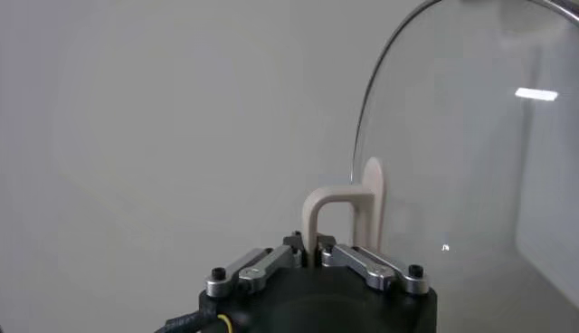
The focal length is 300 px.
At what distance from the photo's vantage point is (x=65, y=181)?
722mm

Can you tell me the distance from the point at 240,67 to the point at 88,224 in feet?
1.86

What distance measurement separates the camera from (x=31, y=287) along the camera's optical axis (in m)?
0.85

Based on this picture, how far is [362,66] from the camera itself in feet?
1.78

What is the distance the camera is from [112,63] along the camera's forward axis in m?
0.62

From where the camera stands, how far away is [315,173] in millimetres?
621

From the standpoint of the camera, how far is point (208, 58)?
0.59 m

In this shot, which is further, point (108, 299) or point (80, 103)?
point (108, 299)

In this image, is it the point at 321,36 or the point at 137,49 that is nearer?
the point at 321,36

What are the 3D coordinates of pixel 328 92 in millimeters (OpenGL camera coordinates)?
(69, 145, -566)

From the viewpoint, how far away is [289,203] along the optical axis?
65.2 centimetres

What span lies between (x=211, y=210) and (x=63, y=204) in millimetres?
391

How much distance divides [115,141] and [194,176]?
0.661ft

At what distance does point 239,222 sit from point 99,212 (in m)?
0.36

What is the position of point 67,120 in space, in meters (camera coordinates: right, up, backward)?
(-0.518, 0.112, -0.677)

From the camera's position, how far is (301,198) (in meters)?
0.64

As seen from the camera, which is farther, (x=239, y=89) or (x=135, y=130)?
(x=135, y=130)
